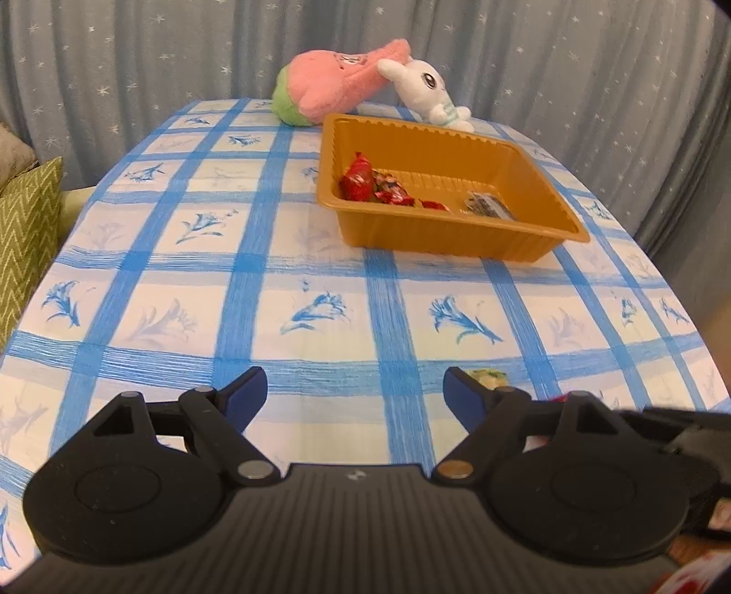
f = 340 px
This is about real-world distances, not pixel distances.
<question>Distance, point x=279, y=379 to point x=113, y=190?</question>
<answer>About 13.5 in</answer>
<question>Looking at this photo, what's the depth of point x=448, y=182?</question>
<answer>About 16.9 in</answer>
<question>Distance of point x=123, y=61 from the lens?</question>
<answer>About 21.0 in</answer>
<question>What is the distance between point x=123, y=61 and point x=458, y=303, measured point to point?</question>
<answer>About 35.0 in</answer>
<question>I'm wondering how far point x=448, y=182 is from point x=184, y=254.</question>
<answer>About 13.2 in</answer>
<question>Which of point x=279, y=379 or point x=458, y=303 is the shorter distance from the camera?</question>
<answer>Point x=279, y=379</answer>
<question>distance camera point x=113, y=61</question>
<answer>About 20.2 in</answer>
